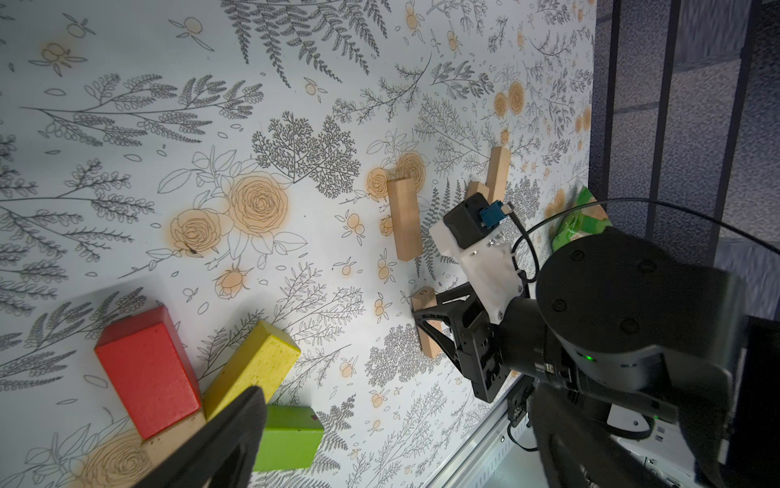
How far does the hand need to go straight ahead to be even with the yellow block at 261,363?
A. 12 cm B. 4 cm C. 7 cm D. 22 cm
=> C
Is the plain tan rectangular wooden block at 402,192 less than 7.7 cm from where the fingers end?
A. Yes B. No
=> B
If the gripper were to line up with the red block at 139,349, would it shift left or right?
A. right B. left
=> B
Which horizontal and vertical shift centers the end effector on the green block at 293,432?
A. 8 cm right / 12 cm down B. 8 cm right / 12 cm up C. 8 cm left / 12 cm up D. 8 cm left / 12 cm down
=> D
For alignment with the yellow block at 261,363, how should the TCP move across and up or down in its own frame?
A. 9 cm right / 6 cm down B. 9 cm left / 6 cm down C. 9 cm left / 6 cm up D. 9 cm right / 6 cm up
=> B
